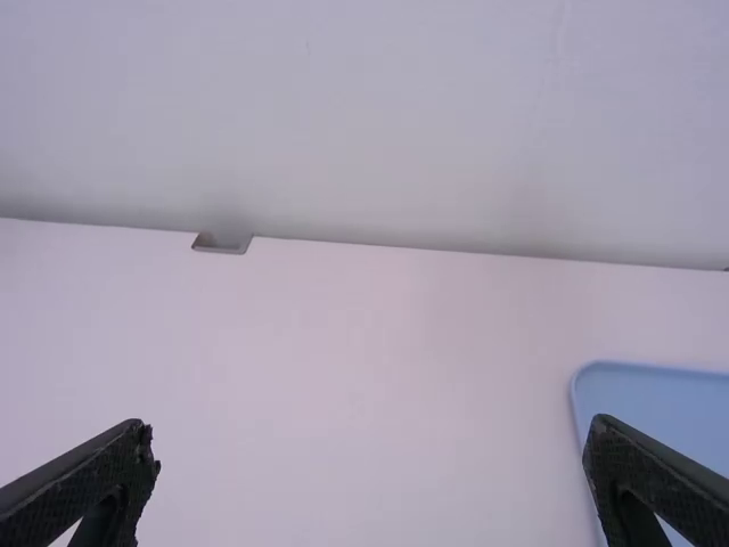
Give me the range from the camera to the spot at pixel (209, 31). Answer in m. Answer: 0.382
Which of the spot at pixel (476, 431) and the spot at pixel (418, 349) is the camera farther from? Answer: spot at pixel (418, 349)
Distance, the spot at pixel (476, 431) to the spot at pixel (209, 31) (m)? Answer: 0.401
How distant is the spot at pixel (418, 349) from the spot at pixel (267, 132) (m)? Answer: 0.258
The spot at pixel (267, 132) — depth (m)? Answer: 0.445
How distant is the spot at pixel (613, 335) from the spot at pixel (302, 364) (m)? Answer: 0.285
